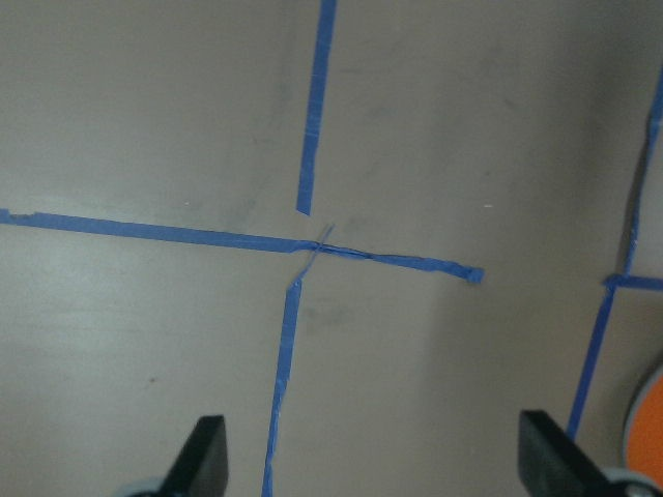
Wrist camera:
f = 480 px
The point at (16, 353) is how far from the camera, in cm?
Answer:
33.2 cm
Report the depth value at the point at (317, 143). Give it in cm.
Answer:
31.8 cm
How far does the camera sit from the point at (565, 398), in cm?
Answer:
37.9 cm
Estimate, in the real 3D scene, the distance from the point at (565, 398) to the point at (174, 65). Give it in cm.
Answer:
37.4 cm
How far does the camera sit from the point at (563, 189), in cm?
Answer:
34.0 cm
